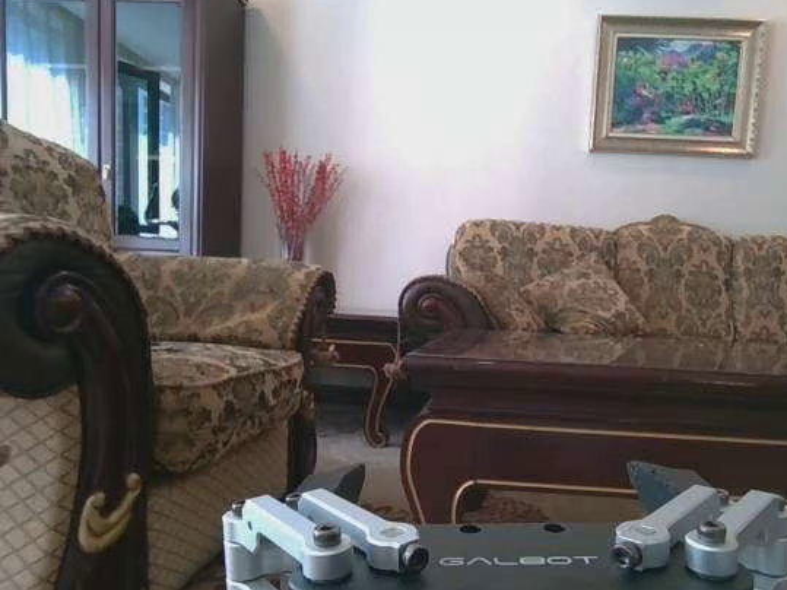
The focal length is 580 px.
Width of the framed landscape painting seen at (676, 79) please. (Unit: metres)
0.793 metres.
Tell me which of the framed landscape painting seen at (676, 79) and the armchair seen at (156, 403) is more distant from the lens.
The framed landscape painting.
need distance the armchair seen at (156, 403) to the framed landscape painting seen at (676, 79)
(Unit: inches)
109.6 inches.
